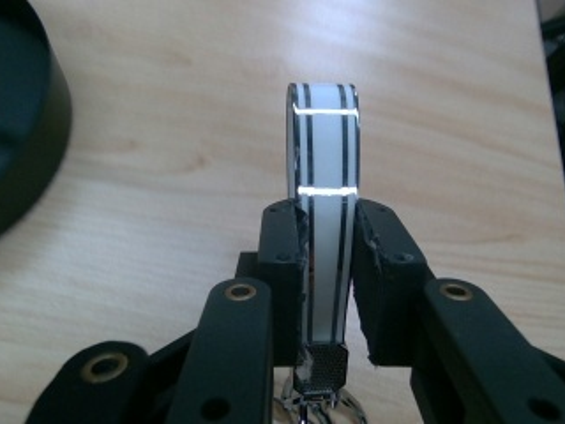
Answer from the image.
Input: Could you estimate how far the surface at x=331, y=313 is from the camera in inches?
Output: 4.1
Input: What's the camera depth reading for the surface at x=295, y=322 in inches?
Output: 3.1
Input: Is the camera closer to the surface at x=306, y=122 than to the surface at x=470, y=128? Reply YES or NO.
Output: YES.
Input: Find the real distance, not the image one, between the surface at x=489, y=205 and the surface at x=306, y=122. (Unit: inches)
Output: 6.5
Input: For this image, determine the depth of the surface at x=352, y=46. (Unit: inches)
Output: 9.5
Input: Given 7in, is the surface at x=489, y=205 nearer the camera than that? Reply YES or NO.
Output: NO.
